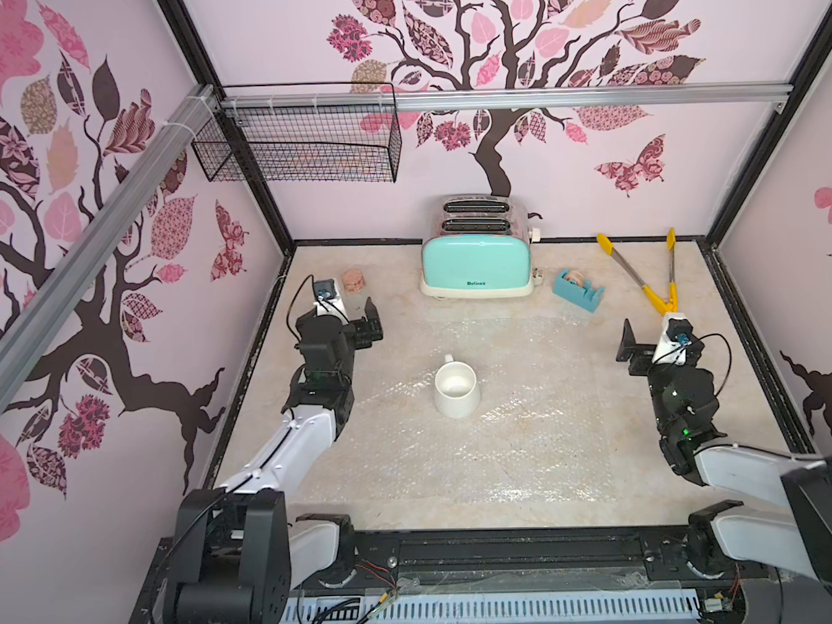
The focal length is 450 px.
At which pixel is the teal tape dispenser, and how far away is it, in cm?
(572, 287), 107.2 cm
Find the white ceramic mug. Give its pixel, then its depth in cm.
(456, 393), 84.9 cm
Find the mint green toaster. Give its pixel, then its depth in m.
(479, 245), 0.983 m
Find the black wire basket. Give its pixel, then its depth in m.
(286, 125), 0.938 m
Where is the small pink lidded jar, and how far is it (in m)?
(354, 282), 1.002 m
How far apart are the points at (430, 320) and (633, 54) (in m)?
0.714
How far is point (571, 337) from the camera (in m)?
1.043
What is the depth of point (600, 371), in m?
0.989
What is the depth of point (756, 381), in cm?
97.1
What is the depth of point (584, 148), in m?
1.077
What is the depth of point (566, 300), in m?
1.102
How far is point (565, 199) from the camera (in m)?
1.207
